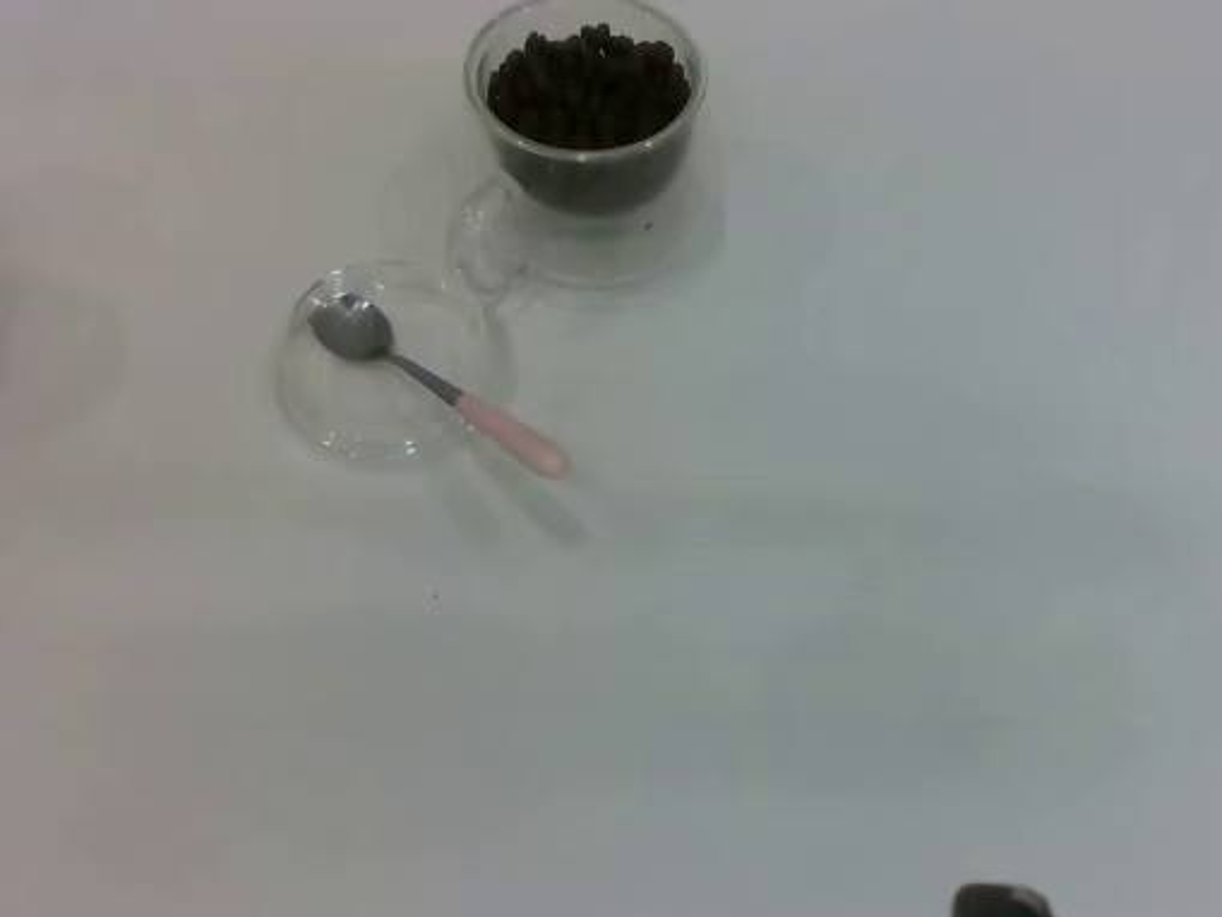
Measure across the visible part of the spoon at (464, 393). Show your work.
True size ≈ 11.5 cm
Edges: (318, 307), (568, 455)
Apparent size = √((568 − 318)² + (455 − 307)²) = 291 px
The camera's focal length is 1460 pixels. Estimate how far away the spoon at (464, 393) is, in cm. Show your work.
Depth = focal length × true size ÷ apparent size = 1460 × 11.5 ÷ 291 = 57.7 cm
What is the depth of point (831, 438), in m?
0.548
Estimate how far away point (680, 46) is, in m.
0.545
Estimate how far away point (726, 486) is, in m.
0.536
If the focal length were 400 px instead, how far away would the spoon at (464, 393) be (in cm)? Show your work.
Depth = focal length × true size ÷ apparent size = 400 × 11.5 ÷ 291 = 15.8 cm
